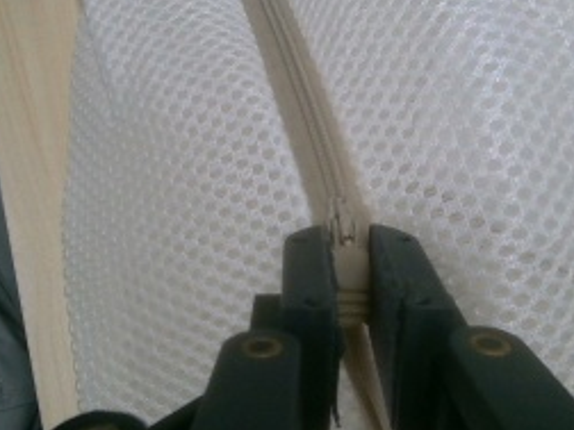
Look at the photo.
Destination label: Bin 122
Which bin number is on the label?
The label says bin 122.
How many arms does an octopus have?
Eight arms
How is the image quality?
The image is somewhat soft and grainy, with muted colours.
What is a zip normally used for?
It is used to open and close things such as bags or clothing.
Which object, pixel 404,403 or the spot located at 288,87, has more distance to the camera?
spot located at 288,87
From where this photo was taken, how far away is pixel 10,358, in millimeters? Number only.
214
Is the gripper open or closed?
Nearly closed
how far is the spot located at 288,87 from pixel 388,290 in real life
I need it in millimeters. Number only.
75
